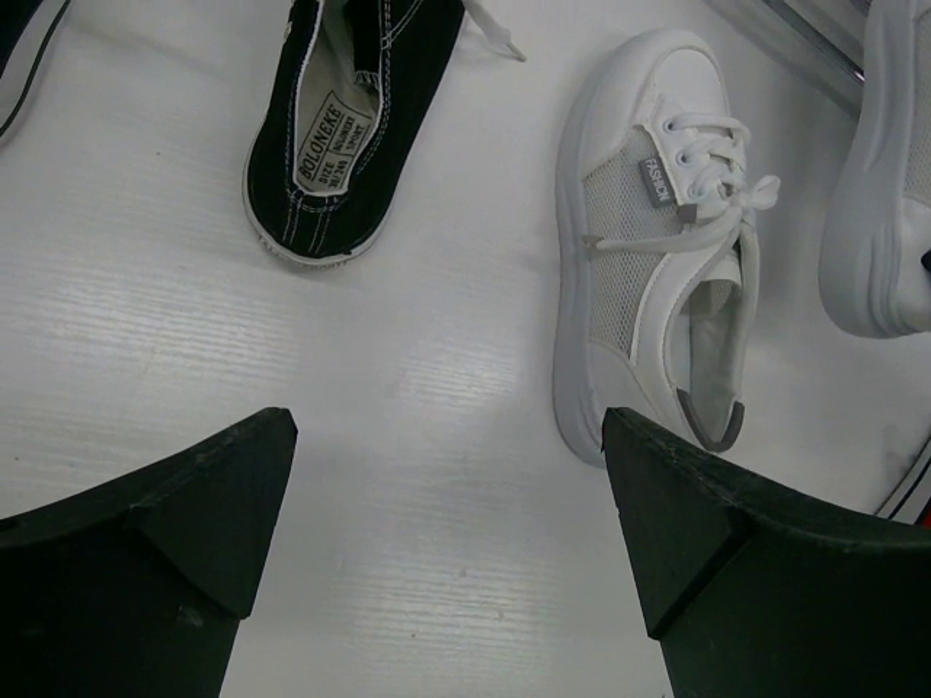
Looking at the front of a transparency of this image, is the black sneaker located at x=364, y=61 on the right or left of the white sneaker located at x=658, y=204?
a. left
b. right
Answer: a
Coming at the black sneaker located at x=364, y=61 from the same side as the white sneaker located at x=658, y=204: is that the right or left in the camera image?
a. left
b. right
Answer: b
